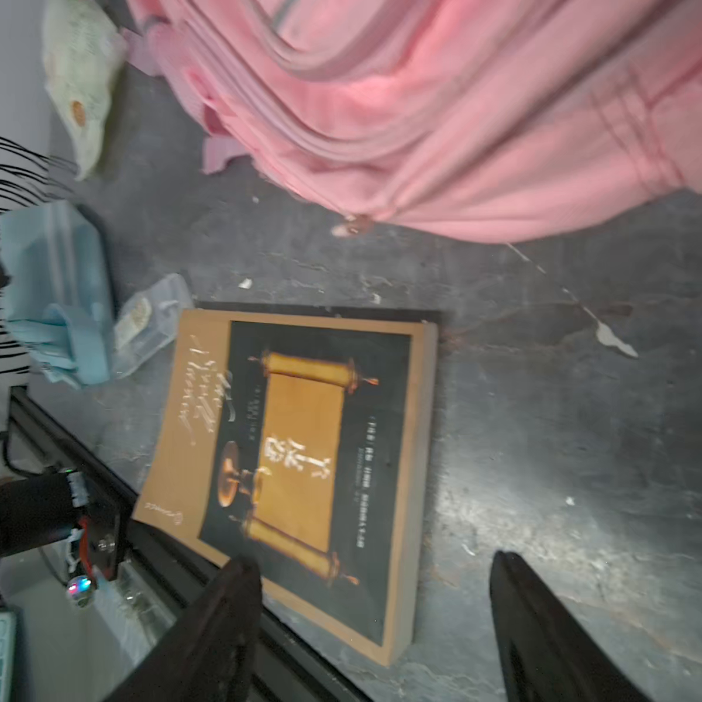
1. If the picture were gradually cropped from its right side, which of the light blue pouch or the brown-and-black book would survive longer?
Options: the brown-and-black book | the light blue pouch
the light blue pouch
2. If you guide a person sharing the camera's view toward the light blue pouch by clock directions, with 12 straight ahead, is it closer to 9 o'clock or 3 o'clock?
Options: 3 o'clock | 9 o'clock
9 o'clock
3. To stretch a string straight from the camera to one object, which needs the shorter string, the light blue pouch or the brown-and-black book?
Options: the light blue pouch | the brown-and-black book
the brown-and-black book
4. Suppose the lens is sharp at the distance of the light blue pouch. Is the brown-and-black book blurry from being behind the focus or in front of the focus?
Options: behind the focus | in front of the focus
in front of the focus
